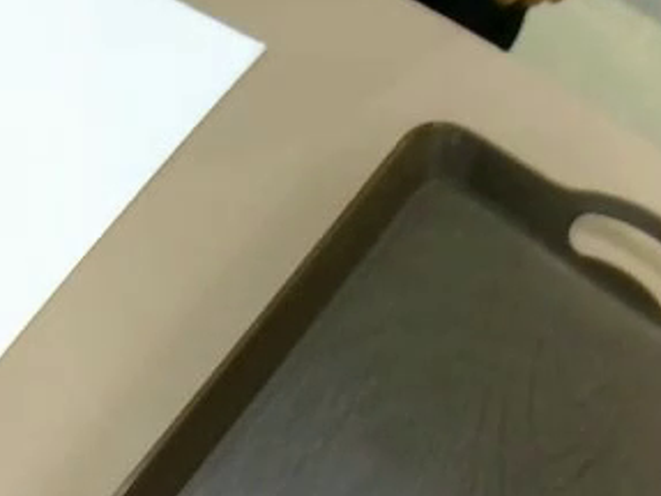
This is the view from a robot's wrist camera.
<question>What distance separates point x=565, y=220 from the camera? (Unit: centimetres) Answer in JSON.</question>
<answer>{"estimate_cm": 44.2}</answer>
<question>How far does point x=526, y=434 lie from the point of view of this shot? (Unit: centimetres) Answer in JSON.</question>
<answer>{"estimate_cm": 40.4}</answer>
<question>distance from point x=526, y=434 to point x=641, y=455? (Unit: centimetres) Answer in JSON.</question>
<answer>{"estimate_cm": 6.4}</answer>
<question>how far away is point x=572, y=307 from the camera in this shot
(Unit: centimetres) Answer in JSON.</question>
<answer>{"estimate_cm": 43.4}</answer>
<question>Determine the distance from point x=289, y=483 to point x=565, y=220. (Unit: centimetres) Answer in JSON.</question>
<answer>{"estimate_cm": 20.3}</answer>
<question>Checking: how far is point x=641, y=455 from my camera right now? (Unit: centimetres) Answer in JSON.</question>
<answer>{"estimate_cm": 40.2}</answer>
